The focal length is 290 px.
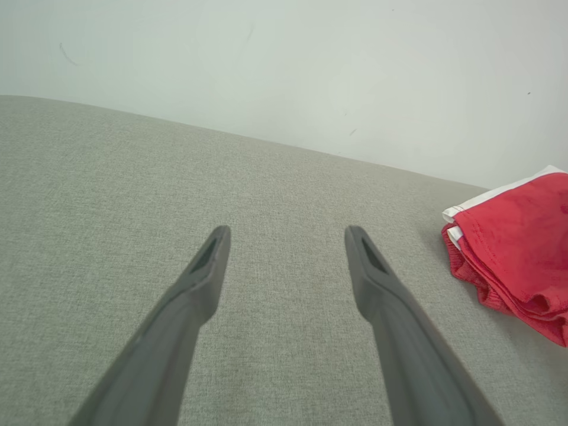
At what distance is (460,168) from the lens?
743 millimetres

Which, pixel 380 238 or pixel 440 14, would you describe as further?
pixel 440 14

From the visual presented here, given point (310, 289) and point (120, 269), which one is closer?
point (120, 269)

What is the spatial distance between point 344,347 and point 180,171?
232mm

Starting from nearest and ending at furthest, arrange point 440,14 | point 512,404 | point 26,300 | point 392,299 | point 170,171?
point 392,299 → point 26,300 → point 512,404 → point 170,171 → point 440,14

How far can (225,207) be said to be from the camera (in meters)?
0.282

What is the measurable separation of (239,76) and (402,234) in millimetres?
414

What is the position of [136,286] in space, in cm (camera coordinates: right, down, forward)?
(-10.4, 5.1, 20.1)

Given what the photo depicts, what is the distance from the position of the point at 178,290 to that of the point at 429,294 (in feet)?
0.856

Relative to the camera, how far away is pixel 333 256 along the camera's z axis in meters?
0.271

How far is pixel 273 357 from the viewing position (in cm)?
19.5

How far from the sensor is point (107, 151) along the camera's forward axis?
304 mm

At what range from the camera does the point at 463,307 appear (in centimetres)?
27.5

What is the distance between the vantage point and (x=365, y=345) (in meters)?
0.218

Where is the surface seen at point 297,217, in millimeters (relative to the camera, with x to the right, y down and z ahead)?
(13, 5, 299)

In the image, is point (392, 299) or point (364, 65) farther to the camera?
point (364, 65)

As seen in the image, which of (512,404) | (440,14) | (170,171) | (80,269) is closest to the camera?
(80,269)

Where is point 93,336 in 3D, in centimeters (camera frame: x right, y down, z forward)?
(-11.6, 7.6, 17.3)

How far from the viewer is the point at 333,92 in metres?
0.580

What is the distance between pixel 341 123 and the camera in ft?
2.047

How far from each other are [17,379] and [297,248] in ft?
0.670

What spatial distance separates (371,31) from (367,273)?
57.9 cm

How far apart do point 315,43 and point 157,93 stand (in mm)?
311
